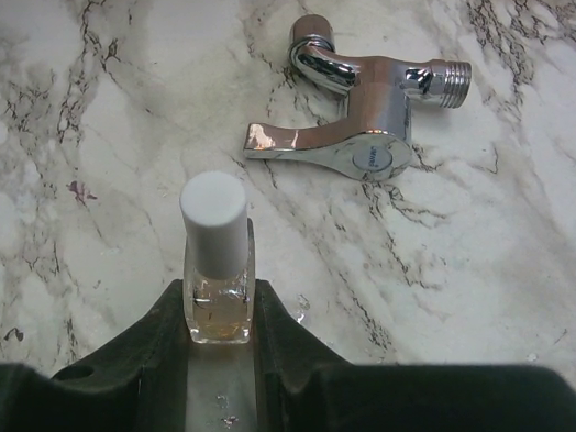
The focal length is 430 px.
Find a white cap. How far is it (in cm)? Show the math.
Pixel: (218, 266)
Edge pixels: (187, 231), (246, 219)
Size in pixels = √((246 − 187)² + (231 − 219)²) = 60 px
Real size ≈ 1.4 cm
Distance = focal length × real size / size in pixels = 430 × 1.4 / 60 = 10.0 cm
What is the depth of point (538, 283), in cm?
16.1
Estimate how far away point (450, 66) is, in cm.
18.3
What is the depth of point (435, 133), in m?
0.196
